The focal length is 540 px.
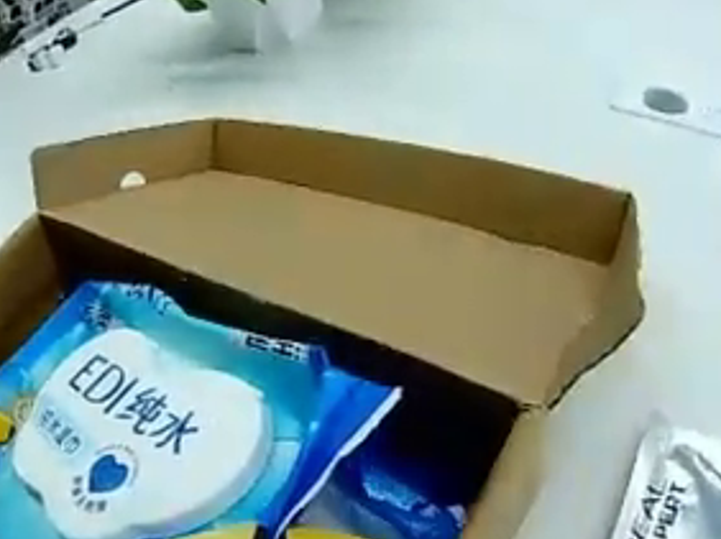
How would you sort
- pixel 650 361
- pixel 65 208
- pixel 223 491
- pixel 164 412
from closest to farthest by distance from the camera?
pixel 223 491, pixel 164 412, pixel 650 361, pixel 65 208

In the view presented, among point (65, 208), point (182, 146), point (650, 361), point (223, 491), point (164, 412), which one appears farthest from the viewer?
point (182, 146)

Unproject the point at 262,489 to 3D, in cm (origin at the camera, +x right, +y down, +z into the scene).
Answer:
(-2.4, 5.7, 13.1)

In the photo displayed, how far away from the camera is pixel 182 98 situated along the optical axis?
0.576m

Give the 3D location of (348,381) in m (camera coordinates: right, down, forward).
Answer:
(-0.003, 0.030, 0.142)

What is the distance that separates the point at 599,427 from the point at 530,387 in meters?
0.100

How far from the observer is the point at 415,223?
295 millimetres

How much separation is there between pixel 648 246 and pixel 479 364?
19.0cm

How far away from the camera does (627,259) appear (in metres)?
0.185

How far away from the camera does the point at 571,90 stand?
1.368ft

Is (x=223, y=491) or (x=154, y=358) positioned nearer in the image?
(x=223, y=491)

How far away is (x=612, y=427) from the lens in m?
0.218

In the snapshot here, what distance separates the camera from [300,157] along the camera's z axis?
0.350 metres

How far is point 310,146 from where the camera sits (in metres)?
0.343

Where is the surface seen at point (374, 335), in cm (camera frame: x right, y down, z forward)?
(0.5, 2.1, 16.9)

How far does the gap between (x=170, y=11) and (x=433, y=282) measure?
0.980 meters

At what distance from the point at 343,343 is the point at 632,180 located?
0.256m

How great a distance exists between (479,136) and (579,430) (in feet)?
0.792

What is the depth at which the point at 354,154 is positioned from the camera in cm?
32.7

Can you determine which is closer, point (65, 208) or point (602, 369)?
point (602, 369)

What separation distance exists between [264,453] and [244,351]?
0.038 m

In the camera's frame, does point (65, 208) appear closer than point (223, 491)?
No

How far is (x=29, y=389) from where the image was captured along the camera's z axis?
185 millimetres
